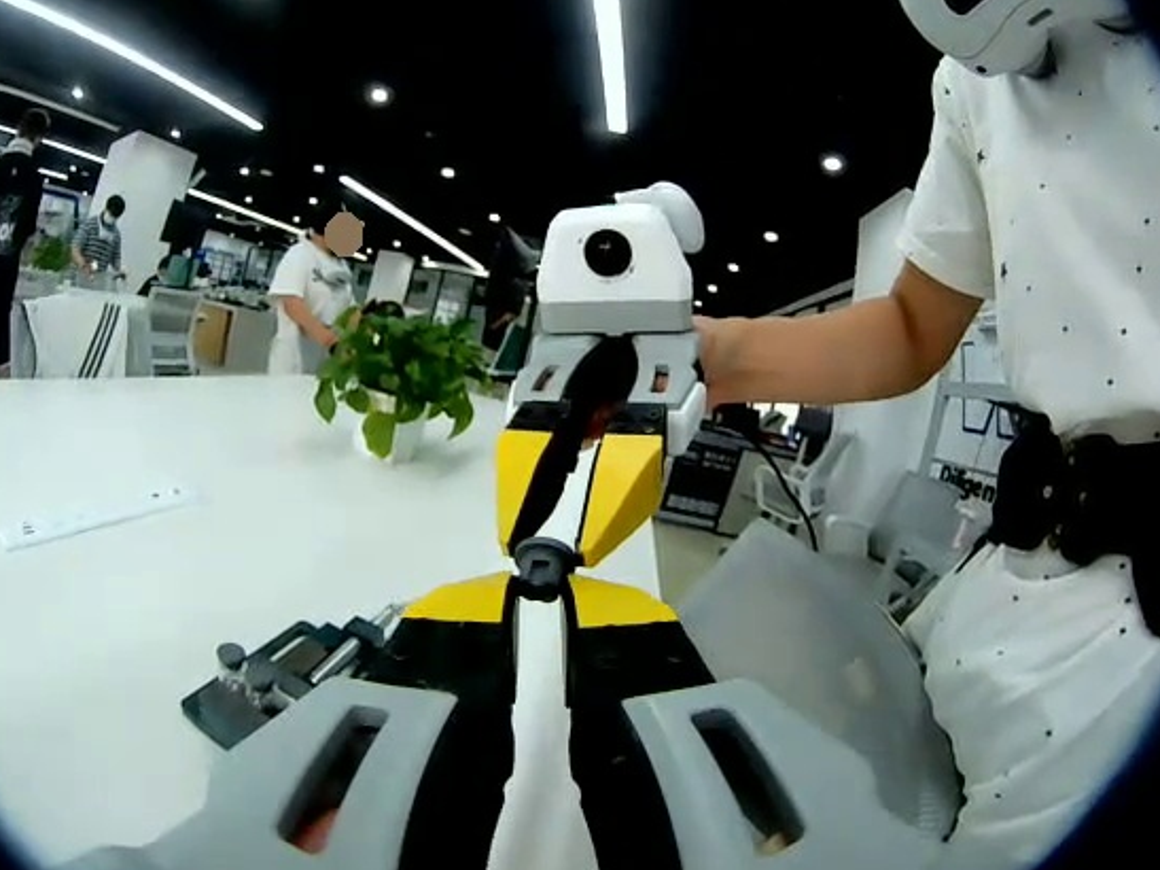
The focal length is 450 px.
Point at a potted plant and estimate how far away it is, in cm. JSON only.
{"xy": [399, 370], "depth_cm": 79.3}
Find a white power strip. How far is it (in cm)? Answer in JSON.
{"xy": [155, 497], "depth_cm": 40.0}
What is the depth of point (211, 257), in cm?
483.9
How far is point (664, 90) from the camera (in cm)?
236.0
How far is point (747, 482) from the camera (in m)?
2.750
